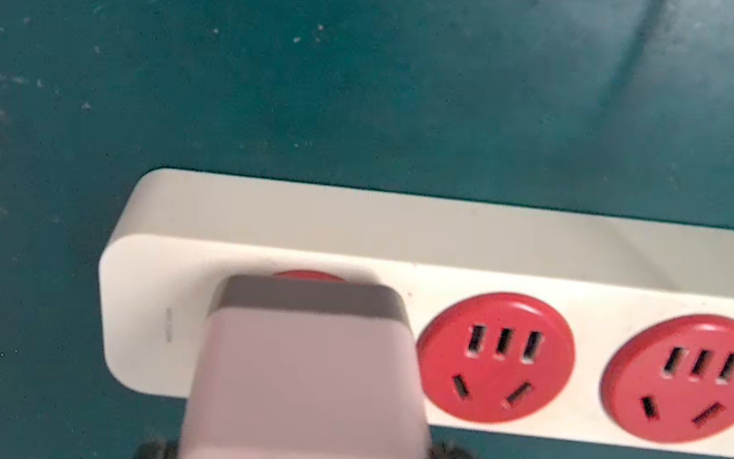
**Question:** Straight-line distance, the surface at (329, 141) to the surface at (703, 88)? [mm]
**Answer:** 89 mm or so.

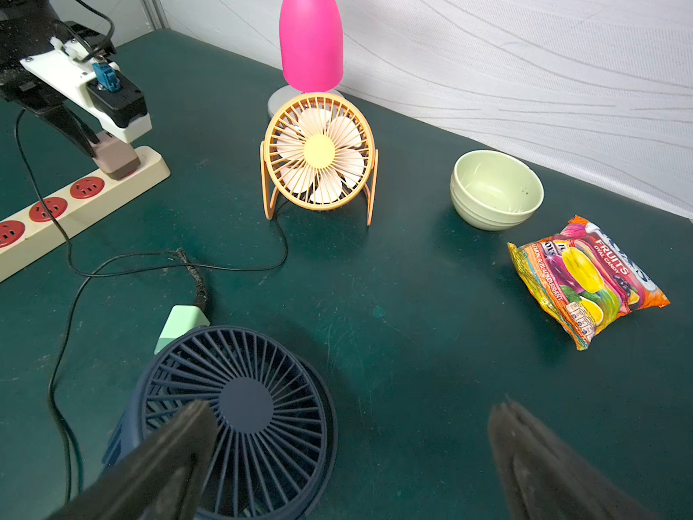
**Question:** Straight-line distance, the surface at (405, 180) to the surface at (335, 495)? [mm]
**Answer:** 397 mm or so.

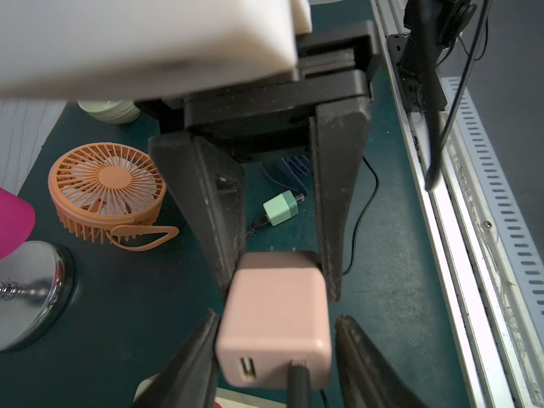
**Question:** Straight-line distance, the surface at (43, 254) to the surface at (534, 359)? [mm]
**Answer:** 669 mm or so.

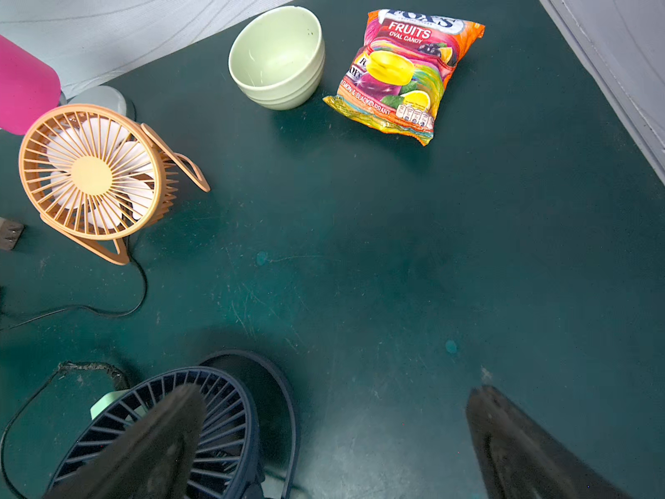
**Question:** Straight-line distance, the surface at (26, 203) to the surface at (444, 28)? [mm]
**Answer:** 665 mm or so.

